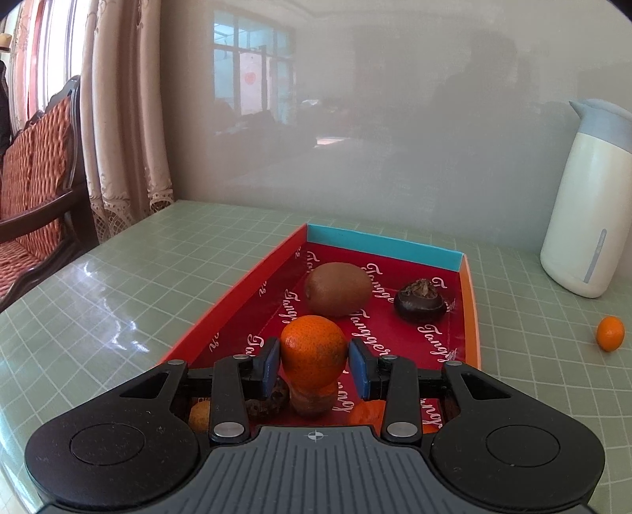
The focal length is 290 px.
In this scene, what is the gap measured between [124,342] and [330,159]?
0.400 metres

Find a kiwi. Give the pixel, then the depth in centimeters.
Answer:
(338, 288), 24.2 centimeters

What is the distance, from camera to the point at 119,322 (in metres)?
0.243

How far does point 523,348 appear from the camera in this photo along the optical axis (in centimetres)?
22.0

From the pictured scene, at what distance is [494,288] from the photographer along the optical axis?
303 millimetres

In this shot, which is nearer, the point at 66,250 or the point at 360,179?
the point at 360,179

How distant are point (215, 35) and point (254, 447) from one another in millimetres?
638

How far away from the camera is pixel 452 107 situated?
1.149 ft

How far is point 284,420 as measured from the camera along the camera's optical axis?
16.9 cm

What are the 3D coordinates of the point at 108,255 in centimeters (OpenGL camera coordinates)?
(-30.6, 2.7, -35.7)

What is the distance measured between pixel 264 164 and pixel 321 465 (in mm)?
526

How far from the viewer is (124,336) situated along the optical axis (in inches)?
8.97

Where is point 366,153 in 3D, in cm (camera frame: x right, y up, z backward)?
(8.1, 19.0, -43.7)

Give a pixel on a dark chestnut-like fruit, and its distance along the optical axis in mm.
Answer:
(419, 300), 245 mm

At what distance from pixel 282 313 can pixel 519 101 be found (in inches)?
17.29

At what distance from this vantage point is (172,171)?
0.594m

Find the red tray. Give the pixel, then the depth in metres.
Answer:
(233, 306), 0.203 metres

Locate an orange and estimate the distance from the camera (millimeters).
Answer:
(313,349), 130 millimeters

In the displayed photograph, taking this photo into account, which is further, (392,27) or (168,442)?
(392,27)

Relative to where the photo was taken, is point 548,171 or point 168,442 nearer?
point 168,442

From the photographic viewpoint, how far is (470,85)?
0.323 metres
